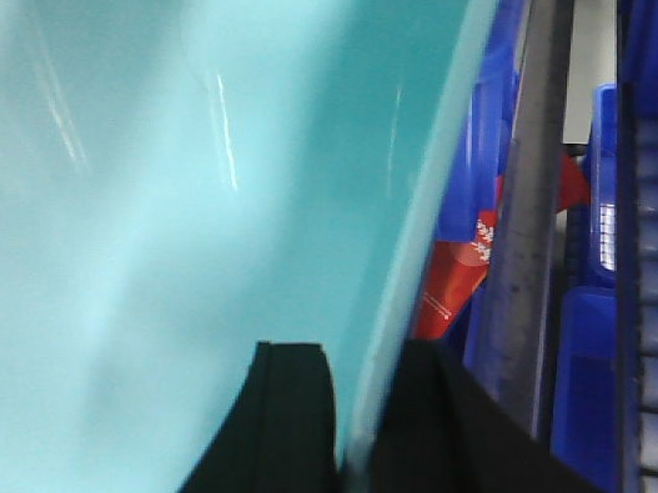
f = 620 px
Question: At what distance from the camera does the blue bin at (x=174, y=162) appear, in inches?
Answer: roughly 8.7 inches

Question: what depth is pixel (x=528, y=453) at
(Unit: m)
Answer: roughly 0.078 meters

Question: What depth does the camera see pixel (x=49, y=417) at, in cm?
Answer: roughly 21.7 centimeters

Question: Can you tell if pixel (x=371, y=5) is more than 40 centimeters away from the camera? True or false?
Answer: false

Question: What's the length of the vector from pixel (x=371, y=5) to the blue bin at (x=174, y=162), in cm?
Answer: roughly 9.0 centimeters

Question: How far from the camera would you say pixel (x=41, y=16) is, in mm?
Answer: roughly 229 millimeters

